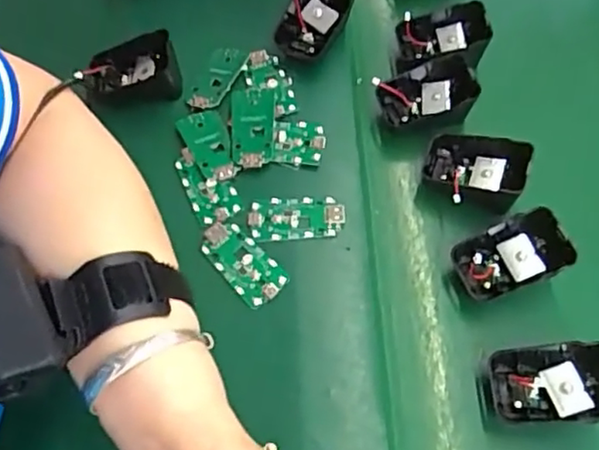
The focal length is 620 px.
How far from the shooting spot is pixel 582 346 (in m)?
0.359

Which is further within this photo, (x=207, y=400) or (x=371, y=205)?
(x=371, y=205)

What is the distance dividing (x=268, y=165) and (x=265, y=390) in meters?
0.160

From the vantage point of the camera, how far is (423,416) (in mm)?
369

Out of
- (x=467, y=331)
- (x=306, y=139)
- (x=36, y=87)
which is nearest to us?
(x=36, y=87)

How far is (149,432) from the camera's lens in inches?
10.50

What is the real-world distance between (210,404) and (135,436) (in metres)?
0.035

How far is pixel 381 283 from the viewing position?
40.7 cm

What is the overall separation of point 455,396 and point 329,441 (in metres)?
0.083

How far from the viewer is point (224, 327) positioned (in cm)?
39.0

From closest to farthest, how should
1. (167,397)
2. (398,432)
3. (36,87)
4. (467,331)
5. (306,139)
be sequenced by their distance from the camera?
(167,397), (36,87), (398,432), (467,331), (306,139)

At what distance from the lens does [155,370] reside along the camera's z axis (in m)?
0.274

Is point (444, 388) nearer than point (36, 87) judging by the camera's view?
No

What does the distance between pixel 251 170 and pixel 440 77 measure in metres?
0.159

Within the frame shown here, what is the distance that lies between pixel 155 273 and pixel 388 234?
0.183 metres

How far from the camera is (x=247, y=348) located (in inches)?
15.03

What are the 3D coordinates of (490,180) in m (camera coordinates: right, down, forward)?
(0.133, -0.031, 0.431)

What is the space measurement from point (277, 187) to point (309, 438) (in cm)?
17.0

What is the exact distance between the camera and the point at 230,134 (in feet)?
1.483

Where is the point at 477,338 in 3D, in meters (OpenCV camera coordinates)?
(0.115, 0.073, 0.401)

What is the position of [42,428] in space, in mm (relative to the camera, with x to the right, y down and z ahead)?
(-142, 113, 345)

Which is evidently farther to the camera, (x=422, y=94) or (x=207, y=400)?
(x=422, y=94)

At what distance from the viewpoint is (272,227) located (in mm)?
422
